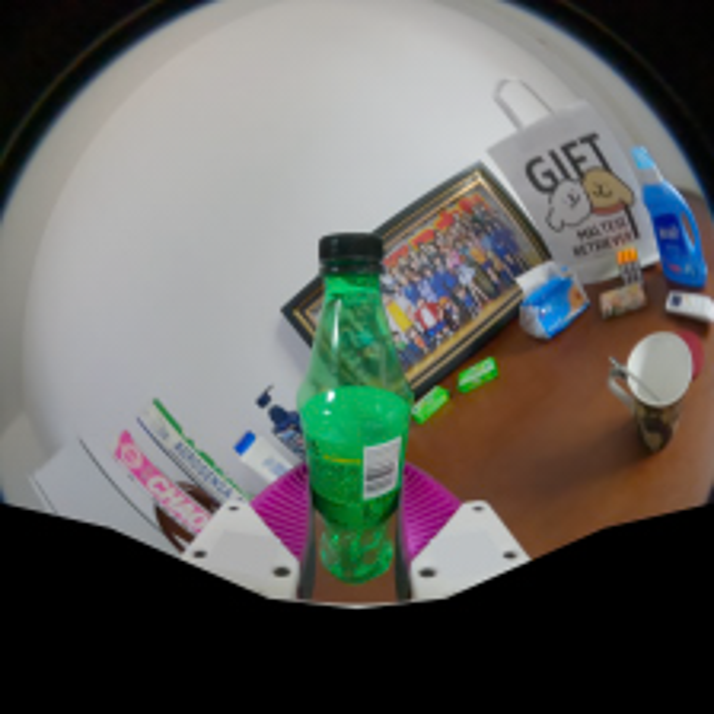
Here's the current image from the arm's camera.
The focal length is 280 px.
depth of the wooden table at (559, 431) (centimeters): 28.2
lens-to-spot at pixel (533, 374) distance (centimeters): 40.3
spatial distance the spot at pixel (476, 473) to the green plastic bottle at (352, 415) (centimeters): 32.9
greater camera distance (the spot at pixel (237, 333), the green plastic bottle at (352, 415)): spot at pixel (237, 333)
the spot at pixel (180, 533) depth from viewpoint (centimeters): 69.0
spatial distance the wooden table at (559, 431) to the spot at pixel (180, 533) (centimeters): 114.2
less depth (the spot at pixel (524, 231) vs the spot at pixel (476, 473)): spot at pixel (476, 473)
